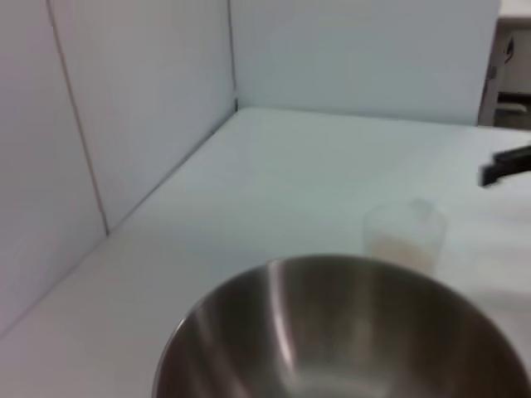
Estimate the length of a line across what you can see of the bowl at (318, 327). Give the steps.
True size ≈ 20.1 cm
Edge pixels: (178, 327), (494, 327)
Apparent size = 494 − 178 = 316 px
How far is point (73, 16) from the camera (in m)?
0.48
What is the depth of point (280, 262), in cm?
38.5
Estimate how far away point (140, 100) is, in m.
0.60
